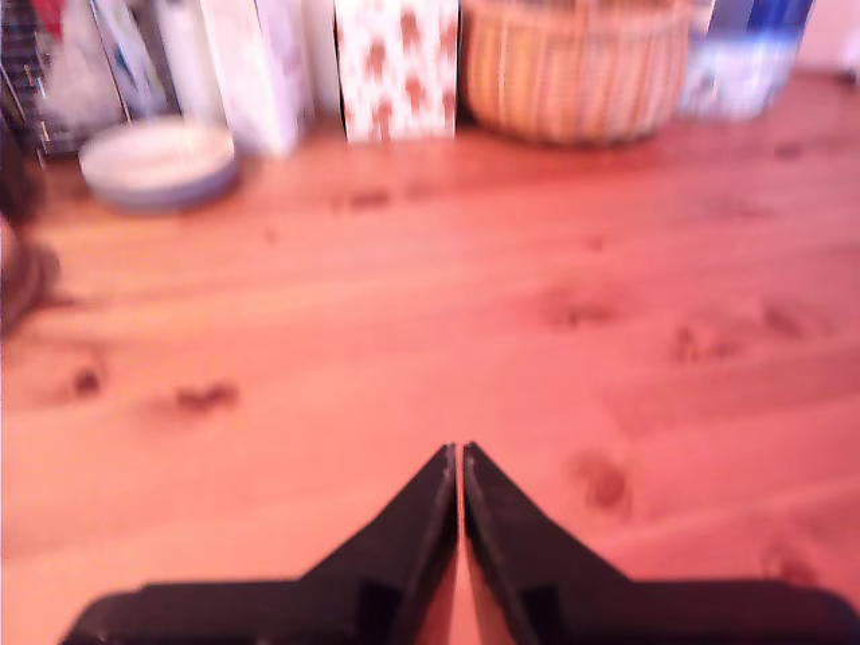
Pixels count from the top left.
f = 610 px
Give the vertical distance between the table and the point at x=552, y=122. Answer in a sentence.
Its height is 2.9 centimetres.
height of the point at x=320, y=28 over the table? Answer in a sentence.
Its height is 9.7 centimetres.
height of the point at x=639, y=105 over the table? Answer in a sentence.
It's 4.2 centimetres up.
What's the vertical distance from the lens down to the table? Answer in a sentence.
It's 25.3 centimetres up.
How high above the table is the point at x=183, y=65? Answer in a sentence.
Its height is 7.6 centimetres.
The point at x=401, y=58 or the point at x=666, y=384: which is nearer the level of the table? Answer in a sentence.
It's the point at x=666, y=384.
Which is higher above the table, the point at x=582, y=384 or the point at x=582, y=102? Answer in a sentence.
The point at x=582, y=102 is higher.
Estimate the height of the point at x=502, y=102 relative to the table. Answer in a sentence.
Its height is 4.2 centimetres.
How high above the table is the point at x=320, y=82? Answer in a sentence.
Its height is 4.1 centimetres.
